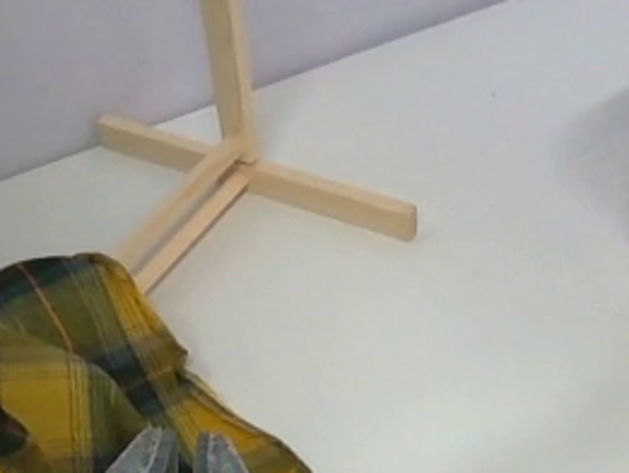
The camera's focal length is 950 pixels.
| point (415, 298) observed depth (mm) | 606 |
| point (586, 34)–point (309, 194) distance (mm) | 306 |
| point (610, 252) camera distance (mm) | 627 |
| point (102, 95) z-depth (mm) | 744 |
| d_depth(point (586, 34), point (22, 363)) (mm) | 318 |
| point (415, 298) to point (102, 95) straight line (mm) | 307 |
